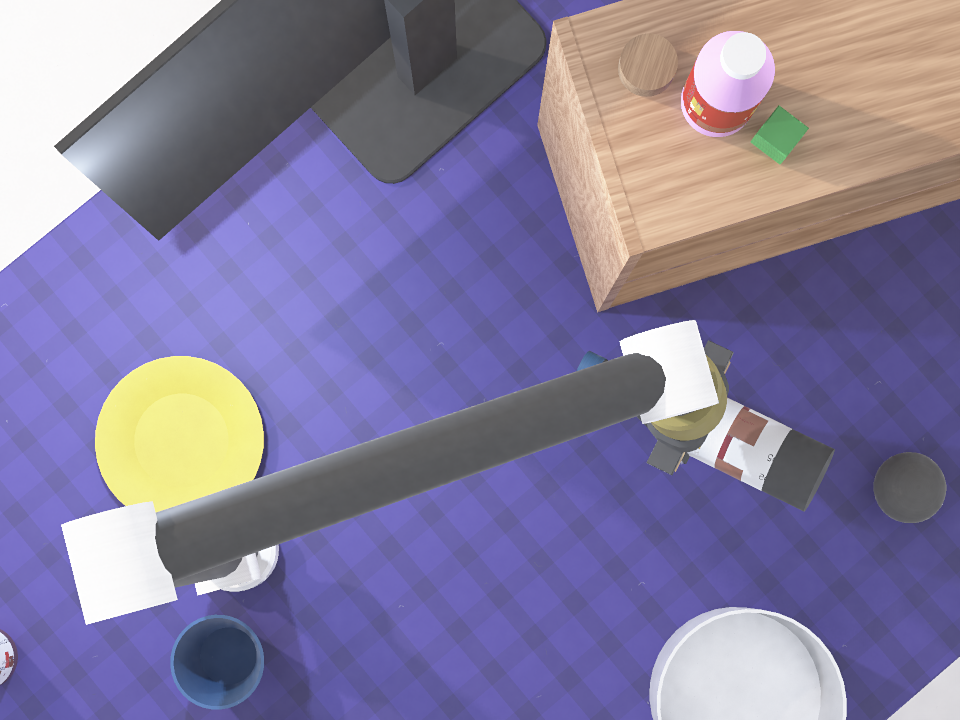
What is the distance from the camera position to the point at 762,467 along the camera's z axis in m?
1.520

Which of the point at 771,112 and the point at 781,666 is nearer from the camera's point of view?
the point at 771,112

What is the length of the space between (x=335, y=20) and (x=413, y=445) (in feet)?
1.349

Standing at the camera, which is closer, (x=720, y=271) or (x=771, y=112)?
(x=771, y=112)

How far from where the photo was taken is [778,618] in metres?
1.633

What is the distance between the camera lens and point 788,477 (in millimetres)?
1514

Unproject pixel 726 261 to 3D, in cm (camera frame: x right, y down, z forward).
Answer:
(23.7, -9.5, 171.7)

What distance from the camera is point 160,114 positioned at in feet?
4.252

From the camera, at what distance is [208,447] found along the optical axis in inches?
67.19

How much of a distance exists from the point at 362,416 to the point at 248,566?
0.713ft

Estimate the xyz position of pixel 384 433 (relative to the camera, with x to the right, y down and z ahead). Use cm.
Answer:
(-9.2, 7.1, 171.2)

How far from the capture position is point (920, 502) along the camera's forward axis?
1644mm

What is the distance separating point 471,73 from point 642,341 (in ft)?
1.731

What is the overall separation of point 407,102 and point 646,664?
58.6 centimetres

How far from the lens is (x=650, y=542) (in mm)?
1703

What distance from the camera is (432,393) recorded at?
1716mm

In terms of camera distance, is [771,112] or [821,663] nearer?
[771,112]
